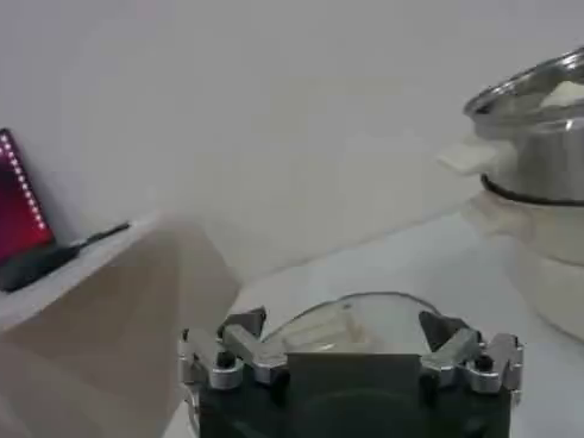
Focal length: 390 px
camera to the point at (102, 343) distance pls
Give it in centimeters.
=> I'd say 95.0 cm.
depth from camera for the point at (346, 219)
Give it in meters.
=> Somewhere near 0.739 m.
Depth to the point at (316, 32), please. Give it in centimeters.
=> 66.1 cm, roughly.
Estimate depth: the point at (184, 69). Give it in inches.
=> It's 28.8 in away.
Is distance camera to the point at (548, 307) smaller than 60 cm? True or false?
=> True
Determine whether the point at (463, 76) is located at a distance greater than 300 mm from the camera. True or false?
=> True
